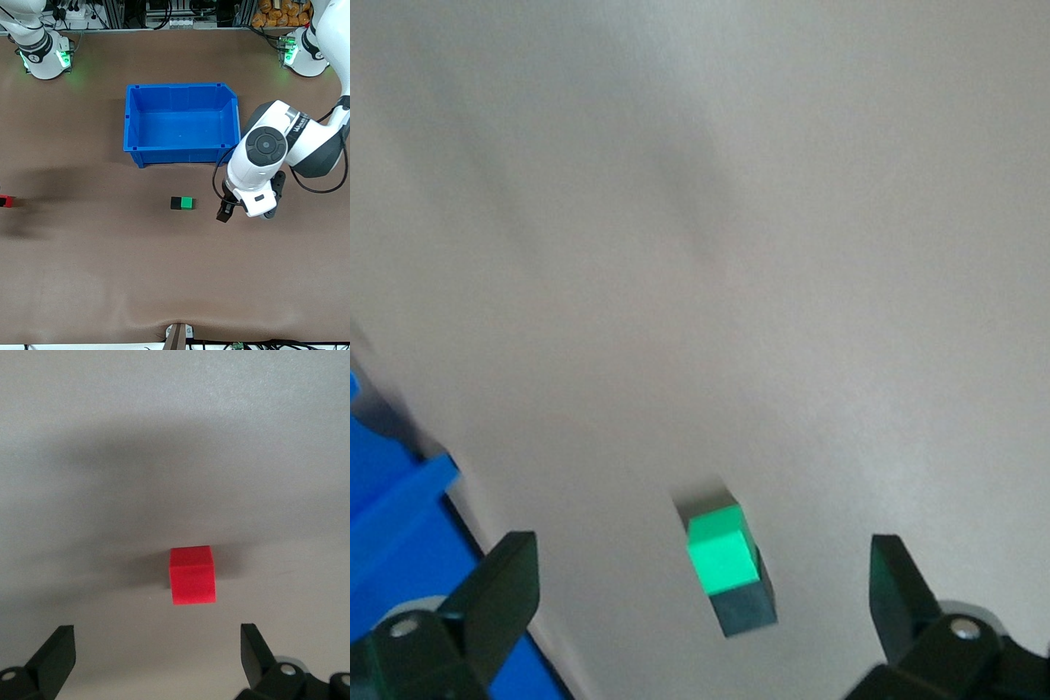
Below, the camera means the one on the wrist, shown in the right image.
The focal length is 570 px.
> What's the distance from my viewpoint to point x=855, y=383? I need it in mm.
About 362 millimetres
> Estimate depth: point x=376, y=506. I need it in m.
About 0.297 metres
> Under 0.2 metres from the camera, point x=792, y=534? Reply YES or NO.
NO
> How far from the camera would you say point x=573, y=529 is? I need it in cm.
About 38.7 centimetres
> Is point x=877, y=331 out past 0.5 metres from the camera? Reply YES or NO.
NO
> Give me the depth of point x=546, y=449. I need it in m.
About 0.373 metres
